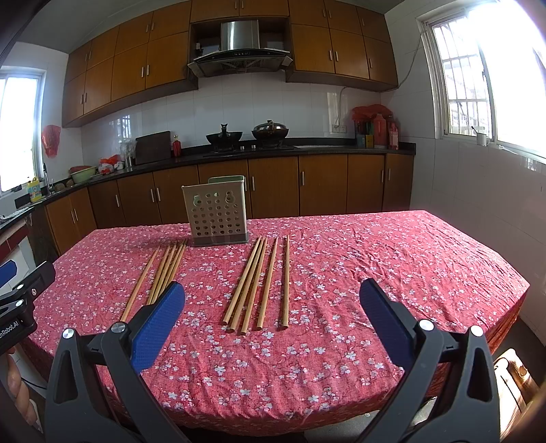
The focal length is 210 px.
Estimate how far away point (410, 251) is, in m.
0.387
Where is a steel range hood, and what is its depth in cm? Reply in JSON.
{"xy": [239, 54], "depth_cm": 129.1}
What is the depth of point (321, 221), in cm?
57.6
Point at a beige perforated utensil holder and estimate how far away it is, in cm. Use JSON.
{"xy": [215, 205], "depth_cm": 43.3}
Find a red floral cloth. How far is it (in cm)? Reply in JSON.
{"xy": [327, 369], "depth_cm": 18.1}
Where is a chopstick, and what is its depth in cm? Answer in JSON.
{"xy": [146, 268], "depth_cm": 36.9}
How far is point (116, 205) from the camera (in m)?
1.472
